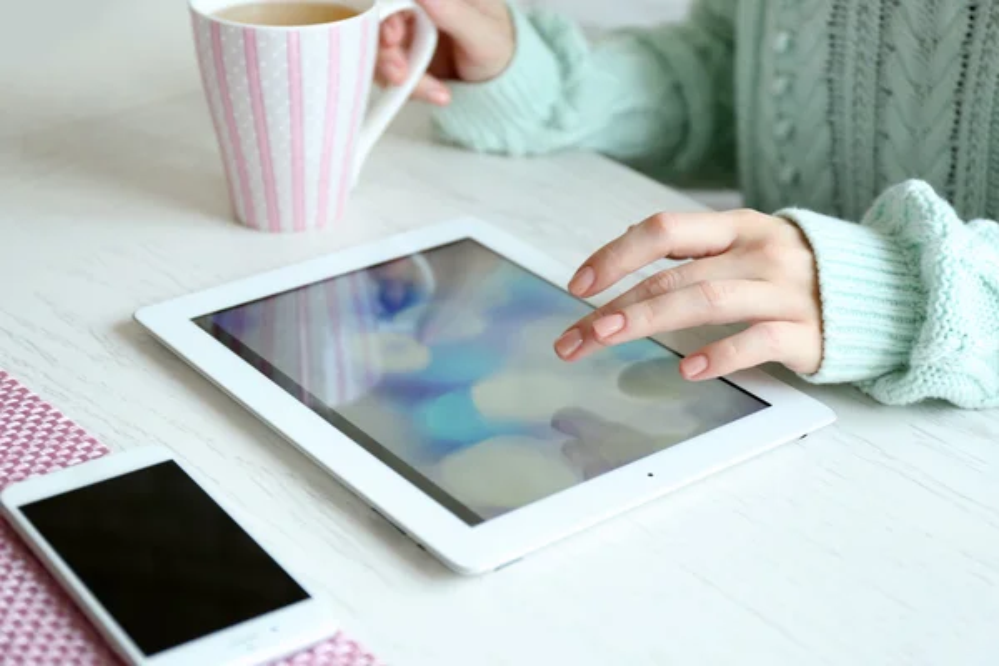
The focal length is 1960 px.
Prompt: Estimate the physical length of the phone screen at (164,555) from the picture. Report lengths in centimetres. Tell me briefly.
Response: The object referred to as the phone screen at (164,555) is roughly 10.3 cm long.

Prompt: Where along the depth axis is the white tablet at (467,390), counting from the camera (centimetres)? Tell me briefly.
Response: The range from the camera to the white tablet at (467,390) is 83.1 cm.

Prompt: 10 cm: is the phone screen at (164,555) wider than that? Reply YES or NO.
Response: NO.

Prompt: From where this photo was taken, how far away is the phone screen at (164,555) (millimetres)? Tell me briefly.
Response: The distance from the camera to the phone screen at (164,555) is 718 mm.

